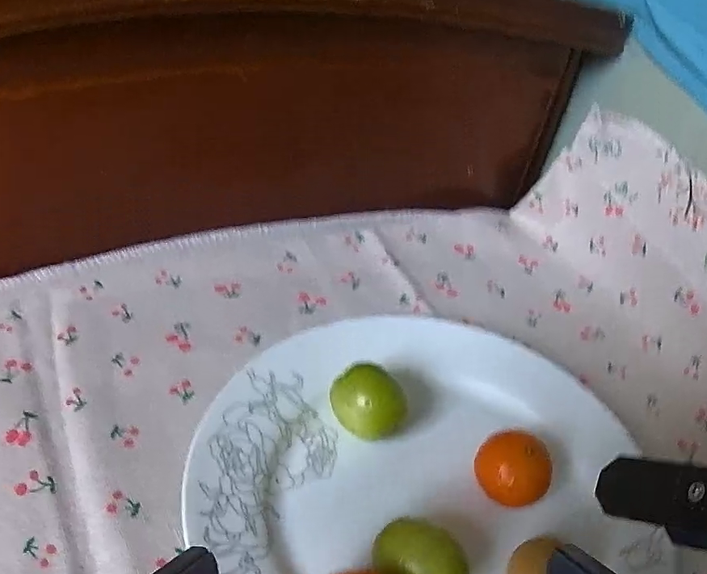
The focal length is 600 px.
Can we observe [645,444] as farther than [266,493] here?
Yes

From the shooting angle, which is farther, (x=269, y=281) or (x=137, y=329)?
(x=269, y=281)

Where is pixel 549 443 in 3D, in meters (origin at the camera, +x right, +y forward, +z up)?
(0.093, 0.266, -0.072)

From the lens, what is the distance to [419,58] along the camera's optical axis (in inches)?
12.72

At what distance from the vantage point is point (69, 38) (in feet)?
0.764

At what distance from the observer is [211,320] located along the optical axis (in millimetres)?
296

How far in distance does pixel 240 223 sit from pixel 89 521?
198 mm

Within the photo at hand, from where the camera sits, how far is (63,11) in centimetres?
21.4

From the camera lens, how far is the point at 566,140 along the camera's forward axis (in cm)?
40.6

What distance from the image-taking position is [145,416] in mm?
245

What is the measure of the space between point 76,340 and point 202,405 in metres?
0.075

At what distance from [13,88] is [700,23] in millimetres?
370

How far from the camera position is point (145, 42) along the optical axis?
9.95 inches

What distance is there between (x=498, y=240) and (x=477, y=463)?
0.198 meters

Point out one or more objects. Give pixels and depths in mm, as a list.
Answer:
- brown wooden cabinet [191, 119]: 293 mm
- brown kiwi [532, 567]: 189 mm
- white plate [449, 369]: 288 mm

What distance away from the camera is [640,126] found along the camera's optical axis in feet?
1.135

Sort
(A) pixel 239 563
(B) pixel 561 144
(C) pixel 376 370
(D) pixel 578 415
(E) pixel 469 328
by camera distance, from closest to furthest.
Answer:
(A) pixel 239 563
(C) pixel 376 370
(D) pixel 578 415
(E) pixel 469 328
(B) pixel 561 144

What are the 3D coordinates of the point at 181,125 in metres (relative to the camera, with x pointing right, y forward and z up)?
(-0.087, 0.292, 0.085)
